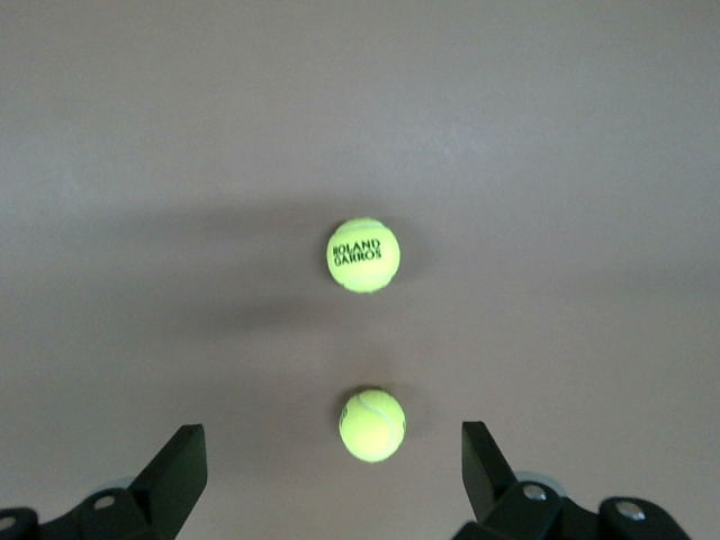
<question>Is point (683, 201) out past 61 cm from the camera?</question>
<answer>no</answer>
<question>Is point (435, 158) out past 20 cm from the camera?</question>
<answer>yes</answer>
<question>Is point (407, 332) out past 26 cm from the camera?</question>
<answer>yes</answer>
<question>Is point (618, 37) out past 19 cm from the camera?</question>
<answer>yes</answer>
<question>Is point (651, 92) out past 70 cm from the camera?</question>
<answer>no</answer>
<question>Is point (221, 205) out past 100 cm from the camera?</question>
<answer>no</answer>
